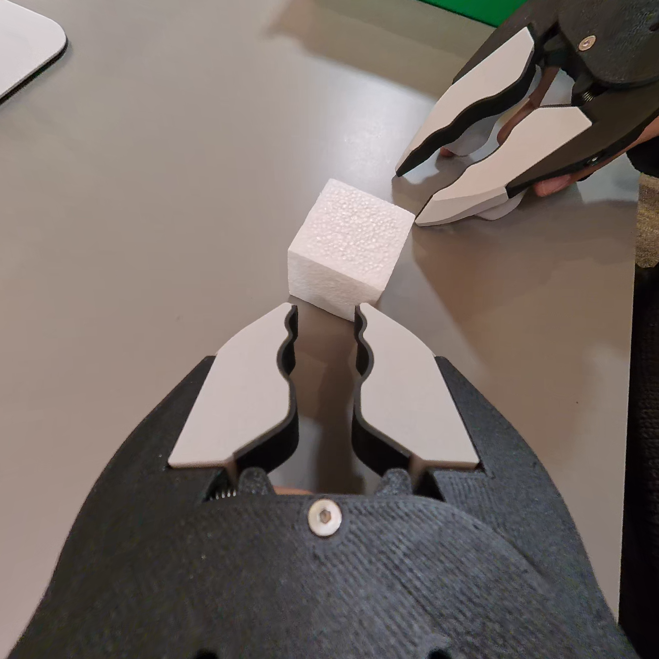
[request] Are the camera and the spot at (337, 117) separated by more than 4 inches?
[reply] yes
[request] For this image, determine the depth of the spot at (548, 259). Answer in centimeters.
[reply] 20.2 centimeters
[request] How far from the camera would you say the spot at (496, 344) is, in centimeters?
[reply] 17.8 centimeters
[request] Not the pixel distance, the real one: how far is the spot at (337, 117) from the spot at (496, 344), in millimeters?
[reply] 213 millimeters
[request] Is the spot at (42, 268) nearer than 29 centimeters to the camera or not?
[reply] yes
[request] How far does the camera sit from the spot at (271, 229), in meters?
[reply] 0.187 meters
